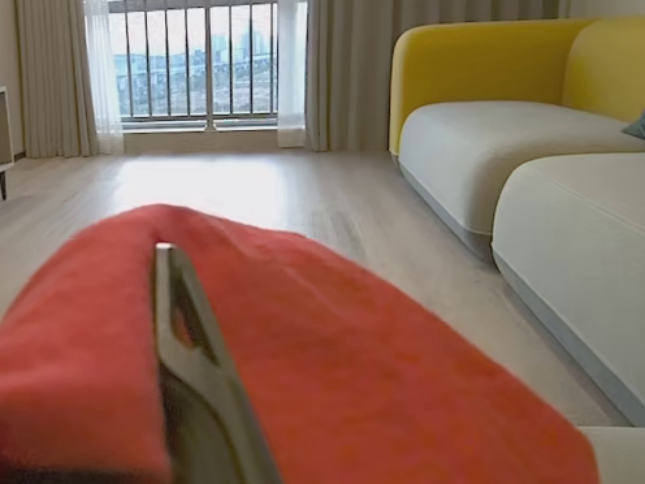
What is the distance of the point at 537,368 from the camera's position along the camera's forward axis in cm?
141.5

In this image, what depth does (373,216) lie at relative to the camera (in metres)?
2.37

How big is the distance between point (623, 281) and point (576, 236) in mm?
177

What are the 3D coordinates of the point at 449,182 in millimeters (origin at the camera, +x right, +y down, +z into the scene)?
(356, -179, 2065)

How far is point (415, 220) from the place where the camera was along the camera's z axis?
2.34 m

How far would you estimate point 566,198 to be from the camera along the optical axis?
1.40 m

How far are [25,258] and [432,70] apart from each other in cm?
175.8

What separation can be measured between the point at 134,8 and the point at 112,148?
81.4 centimetres

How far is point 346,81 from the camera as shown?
349.0 centimetres

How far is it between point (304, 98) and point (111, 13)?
3.917 feet

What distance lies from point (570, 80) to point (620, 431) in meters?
2.30

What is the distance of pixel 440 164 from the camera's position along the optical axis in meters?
2.21

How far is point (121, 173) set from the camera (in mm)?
3030

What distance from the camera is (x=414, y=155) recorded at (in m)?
2.56

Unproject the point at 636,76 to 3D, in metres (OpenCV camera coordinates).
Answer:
(0.908, -0.503, 2.188)

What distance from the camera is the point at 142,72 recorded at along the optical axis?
3552 millimetres

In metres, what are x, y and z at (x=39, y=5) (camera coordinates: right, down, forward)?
(-1.489, -1.271, 3.160)
